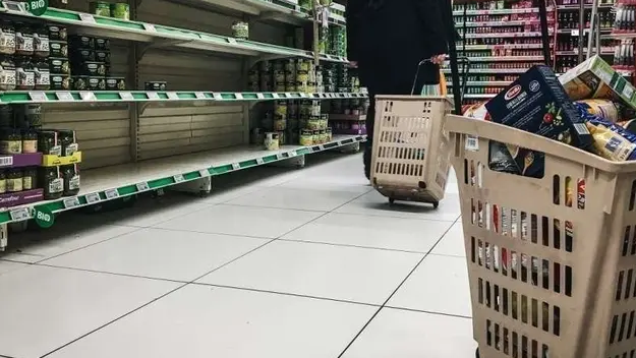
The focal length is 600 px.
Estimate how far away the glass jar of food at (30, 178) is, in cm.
254.4
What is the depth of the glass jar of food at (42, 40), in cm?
262.9
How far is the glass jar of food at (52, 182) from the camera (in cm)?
262.1
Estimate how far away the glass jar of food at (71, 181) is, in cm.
273.0
